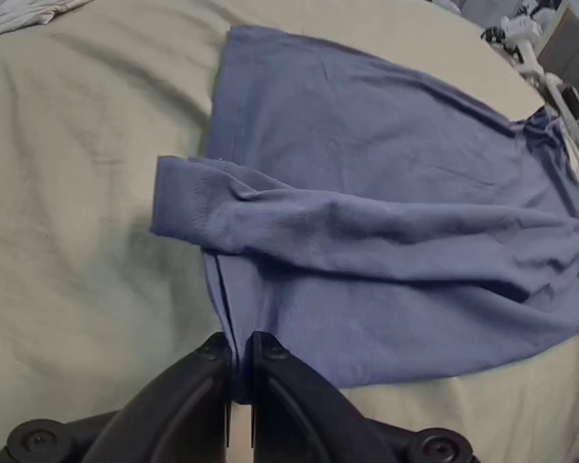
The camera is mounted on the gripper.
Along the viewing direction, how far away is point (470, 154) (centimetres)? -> Approximately 23.5cm.
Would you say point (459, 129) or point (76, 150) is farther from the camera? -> Point (459, 129).
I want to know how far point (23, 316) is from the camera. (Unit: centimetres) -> Approximately 9.7cm.
